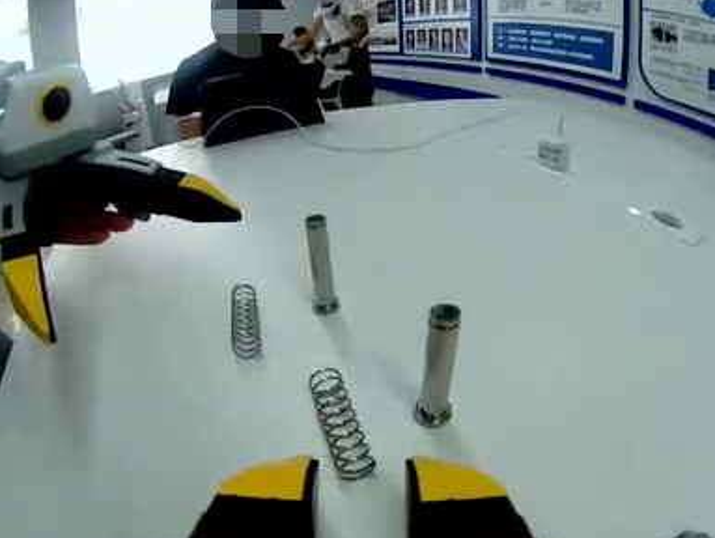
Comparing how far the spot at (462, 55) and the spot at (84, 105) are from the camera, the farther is the spot at (462, 55).
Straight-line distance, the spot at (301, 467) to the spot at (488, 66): 311.7cm.
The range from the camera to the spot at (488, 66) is 258.2cm.
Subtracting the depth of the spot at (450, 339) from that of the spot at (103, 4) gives 283.3cm.
